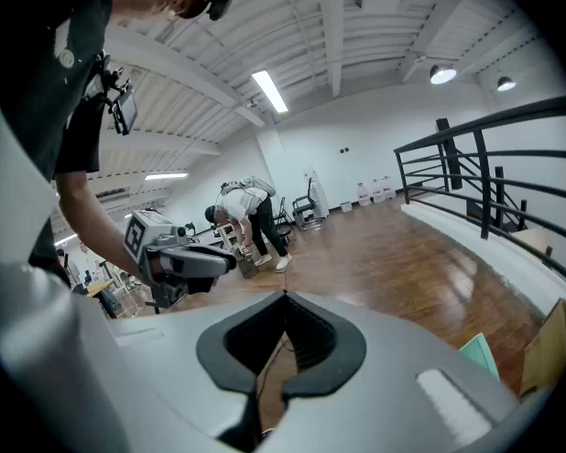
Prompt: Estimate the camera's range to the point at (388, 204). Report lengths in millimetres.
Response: around 2244 millimetres

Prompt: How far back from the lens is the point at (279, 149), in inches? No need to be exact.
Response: around 118 inches

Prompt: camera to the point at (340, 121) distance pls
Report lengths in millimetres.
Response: around 2453 millimetres

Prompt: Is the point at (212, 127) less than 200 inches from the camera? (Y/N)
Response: Y

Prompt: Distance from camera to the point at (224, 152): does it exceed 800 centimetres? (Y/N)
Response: N

